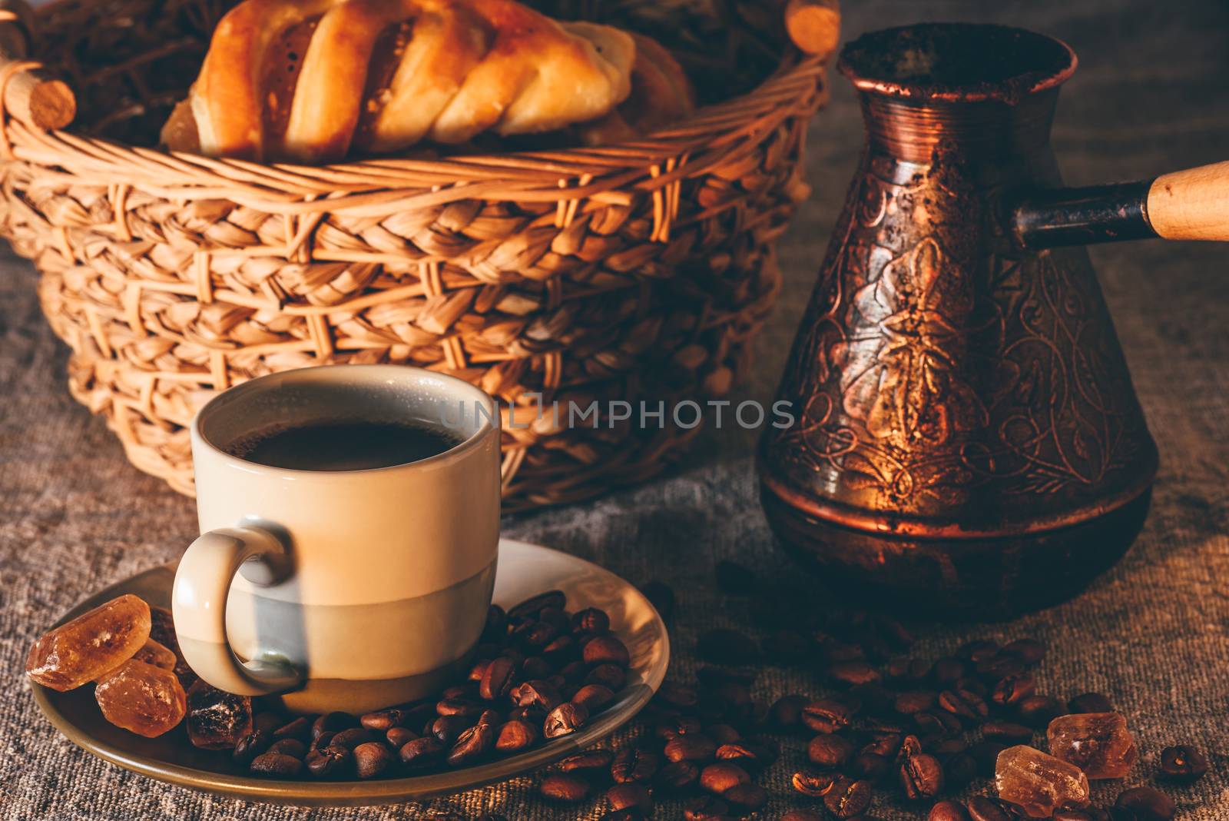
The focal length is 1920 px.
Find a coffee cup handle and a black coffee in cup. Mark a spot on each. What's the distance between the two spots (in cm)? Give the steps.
Coffee cup handle: at (210, 609), depth ≈ 41.4 cm
Black coffee in cup: at (343, 443), depth ≈ 45.2 cm
Gap across the image ≈ 4.2 cm
Depth gap = 45.2 - 41.4 = 3.8 cm
Total distance = sqrt(gap across the image^2 + depth gap^2) = sqrt(4.2^2 + 3.8^2) = 5.7 cm
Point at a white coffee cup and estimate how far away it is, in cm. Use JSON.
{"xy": [339, 545], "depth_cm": 42.2}
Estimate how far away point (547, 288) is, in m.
0.52
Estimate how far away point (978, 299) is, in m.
0.48
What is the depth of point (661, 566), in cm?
54.9
